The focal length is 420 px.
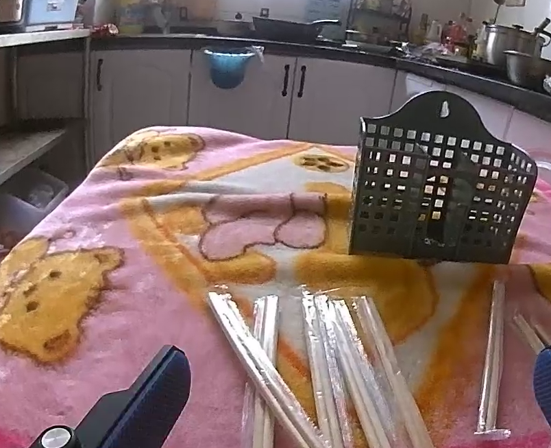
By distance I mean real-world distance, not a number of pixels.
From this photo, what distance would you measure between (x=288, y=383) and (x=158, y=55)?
156.0 centimetres

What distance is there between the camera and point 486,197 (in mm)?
374

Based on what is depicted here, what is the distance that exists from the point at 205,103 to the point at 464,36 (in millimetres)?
1289

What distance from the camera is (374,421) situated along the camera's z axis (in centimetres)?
21.8

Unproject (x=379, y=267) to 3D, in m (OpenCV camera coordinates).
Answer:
(0.093, 0.040, 0.374)

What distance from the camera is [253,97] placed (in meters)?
1.626

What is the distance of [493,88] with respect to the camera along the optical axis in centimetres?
91.5

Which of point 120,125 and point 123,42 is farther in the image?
point 120,125

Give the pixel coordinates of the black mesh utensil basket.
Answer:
(438, 197)

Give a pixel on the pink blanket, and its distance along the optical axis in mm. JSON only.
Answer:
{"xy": [17, 403], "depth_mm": 210}

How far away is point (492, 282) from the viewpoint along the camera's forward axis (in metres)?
0.362

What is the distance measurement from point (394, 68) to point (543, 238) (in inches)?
51.81

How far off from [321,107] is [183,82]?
1.858 feet

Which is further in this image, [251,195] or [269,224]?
[251,195]

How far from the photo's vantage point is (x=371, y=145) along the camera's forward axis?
0.384m

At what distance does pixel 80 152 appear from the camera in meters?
1.601

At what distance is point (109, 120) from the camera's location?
1620 mm

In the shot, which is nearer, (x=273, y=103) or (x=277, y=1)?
(x=273, y=103)

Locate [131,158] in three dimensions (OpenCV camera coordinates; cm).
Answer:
(-22.6, -10.0, 62.7)
